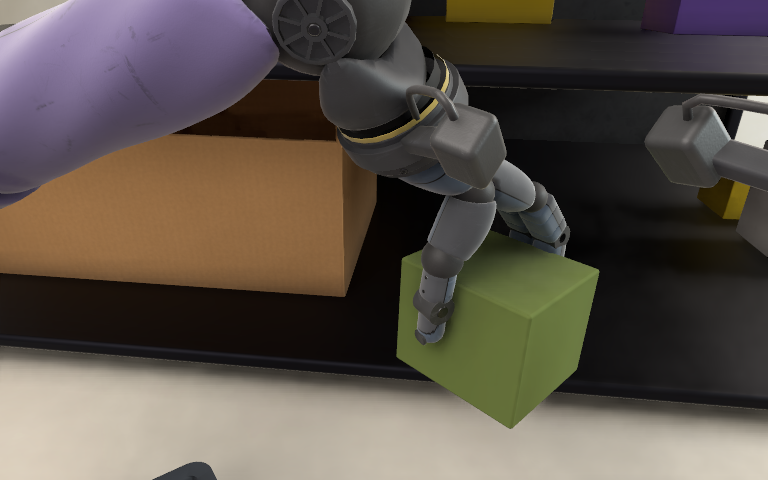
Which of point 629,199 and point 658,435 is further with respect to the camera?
point 629,199

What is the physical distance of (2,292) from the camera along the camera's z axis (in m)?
0.70

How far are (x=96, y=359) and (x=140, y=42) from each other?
557mm

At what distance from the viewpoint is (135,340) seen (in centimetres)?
61.2

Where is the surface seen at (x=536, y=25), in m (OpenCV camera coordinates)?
(0.302, -0.425, 1.033)

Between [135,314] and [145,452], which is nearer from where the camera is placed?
[145,452]

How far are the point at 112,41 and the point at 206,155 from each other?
455 mm

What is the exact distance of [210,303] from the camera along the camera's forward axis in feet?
2.25

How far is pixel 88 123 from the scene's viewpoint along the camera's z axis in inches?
8.76

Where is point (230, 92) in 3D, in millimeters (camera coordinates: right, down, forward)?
(-63, -60, 212)

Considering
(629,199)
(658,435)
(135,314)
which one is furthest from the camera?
(629,199)

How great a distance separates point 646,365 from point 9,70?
619mm

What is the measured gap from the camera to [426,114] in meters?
0.23

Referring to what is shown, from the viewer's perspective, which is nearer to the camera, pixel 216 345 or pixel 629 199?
pixel 216 345

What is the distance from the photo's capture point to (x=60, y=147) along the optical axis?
235mm

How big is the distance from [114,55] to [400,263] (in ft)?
2.03

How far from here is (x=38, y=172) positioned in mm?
253

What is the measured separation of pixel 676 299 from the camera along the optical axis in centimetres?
71.4

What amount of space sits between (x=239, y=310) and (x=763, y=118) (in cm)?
278.3

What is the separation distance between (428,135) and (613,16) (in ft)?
4.52

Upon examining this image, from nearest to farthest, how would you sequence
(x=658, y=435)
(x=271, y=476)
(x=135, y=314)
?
(x=271, y=476) < (x=658, y=435) < (x=135, y=314)

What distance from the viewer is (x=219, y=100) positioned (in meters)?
0.22

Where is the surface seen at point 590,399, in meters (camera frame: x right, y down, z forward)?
(0.233, 0.180, 0.589)
